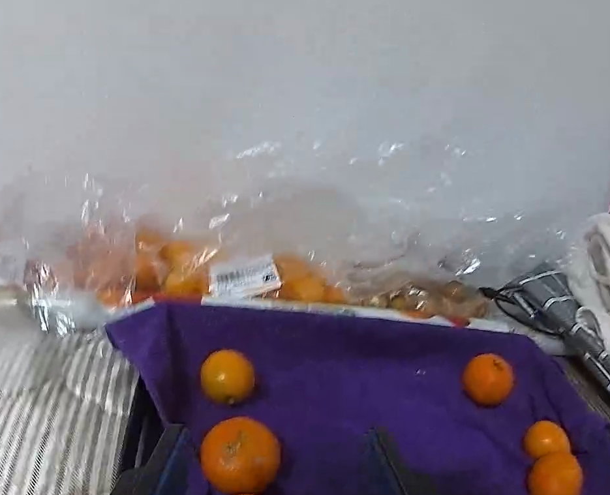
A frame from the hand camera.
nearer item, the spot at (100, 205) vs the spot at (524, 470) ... The spot at (524, 470).
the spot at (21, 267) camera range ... 10.1 in.
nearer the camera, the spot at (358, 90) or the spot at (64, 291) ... The spot at (64, 291).
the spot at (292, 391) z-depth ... 9.9 in.
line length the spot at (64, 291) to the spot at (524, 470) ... 13.9 in.
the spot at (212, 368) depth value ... 8.8 in.
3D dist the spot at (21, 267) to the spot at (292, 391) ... 9.0 in.
